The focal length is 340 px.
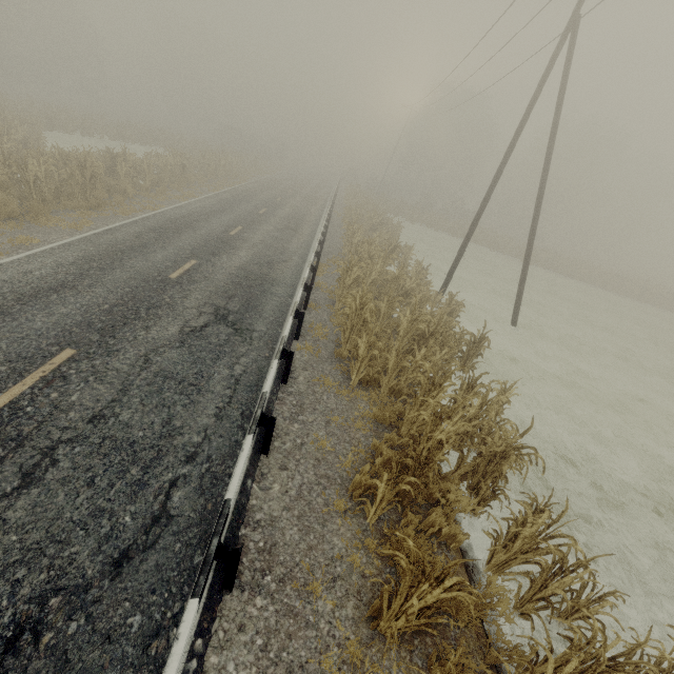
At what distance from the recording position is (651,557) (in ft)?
22.5

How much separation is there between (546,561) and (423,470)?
1846 mm

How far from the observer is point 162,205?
54.9 ft

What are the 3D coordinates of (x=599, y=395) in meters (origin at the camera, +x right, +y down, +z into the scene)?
(10.18, 2.26, 13.05)

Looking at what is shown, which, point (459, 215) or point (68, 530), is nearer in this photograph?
point (68, 530)

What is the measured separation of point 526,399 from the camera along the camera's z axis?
36.5ft

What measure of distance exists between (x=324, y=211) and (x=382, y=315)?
19709 mm

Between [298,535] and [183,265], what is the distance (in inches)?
355

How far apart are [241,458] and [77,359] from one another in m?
4.02

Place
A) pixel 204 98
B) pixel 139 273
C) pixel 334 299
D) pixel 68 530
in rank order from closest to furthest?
pixel 68 530
pixel 139 273
pixel 334 299
pixel 204 98

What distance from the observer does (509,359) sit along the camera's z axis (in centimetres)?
1362

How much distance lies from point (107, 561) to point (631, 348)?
25.5 metres

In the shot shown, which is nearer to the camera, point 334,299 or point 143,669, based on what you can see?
point 143,669

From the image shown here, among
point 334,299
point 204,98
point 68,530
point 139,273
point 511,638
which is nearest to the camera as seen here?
point 68,530

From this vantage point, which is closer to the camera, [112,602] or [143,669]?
[143,669]

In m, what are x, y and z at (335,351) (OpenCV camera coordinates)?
(-0.04, 0.38, 8.91)

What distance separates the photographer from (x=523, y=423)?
9820 mm

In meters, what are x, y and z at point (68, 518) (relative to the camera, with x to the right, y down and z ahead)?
(-3.16, 2.14, 3.97)

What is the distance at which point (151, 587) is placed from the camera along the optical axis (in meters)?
3.68

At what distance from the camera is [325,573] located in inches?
175
